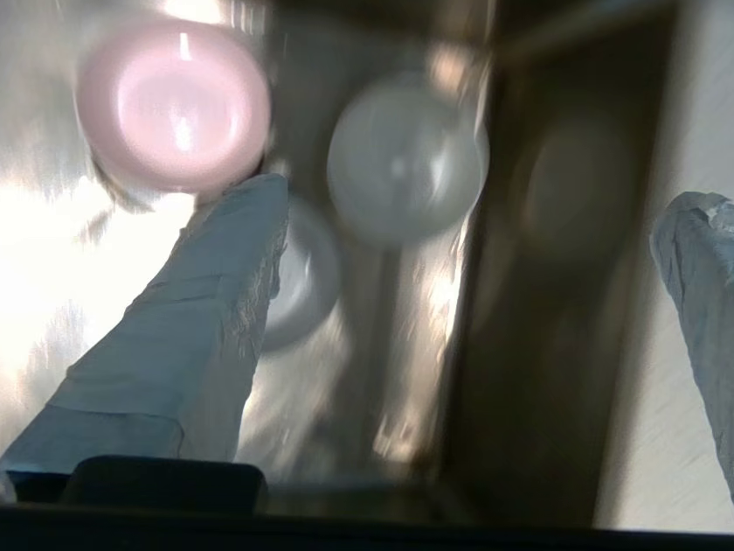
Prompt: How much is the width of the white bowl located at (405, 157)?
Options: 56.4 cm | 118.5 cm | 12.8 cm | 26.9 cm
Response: 12.8 cm

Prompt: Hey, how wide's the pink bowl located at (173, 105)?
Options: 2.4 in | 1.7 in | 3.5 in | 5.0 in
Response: 5.0 in

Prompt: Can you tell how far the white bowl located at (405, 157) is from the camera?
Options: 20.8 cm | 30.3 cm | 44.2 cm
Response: 44.2 cm

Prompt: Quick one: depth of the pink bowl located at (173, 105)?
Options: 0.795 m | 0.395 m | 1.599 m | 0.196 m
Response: 0.395 m

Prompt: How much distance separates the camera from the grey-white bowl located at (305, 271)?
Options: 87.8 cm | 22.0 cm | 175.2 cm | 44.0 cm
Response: 44.0 cm

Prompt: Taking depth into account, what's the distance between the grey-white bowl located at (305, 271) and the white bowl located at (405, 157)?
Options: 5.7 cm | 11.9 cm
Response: 11.9 cm

